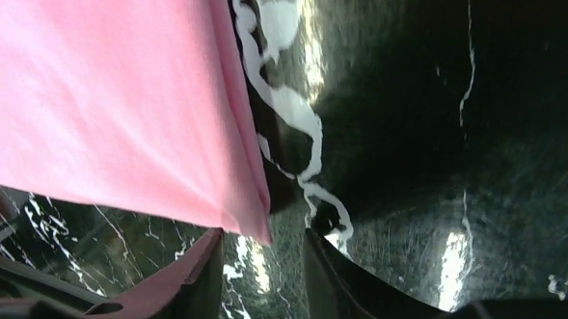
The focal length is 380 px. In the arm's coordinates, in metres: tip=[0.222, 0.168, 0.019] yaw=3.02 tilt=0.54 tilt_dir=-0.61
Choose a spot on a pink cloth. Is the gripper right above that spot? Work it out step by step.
Pink cloth: at (101, 87)
Spot straight below the gripper: (267, 231)
Gap right in the image ≈ -0.066 m
Gap up in the image ≈ 0.051 m
Image right, in the arm's axes = (cos(yaw), sin(yaw)) = (cos(3.02), sin(3.02)) = (-0.993, 0.121)
Image up, in the arm's axes = (-sin(yaw), cos(yaw)) = (-0.121, -0.993)
Move = gap right × image right + gap up × image up = -0.066 × (-0.993, 0.121) + 0.051 × (-0.121, -0.993) = (0.059, -0.059) m
Goal = tip + move = (0.222, 0.168) + (0.059, -0.059) = (0.281, 0.109) m
Distance to move = √(0.059² + (-0.059)²) = 0.083 m
Lined up (within 0.02 m)? 0.083 ≥ 0.02, so no
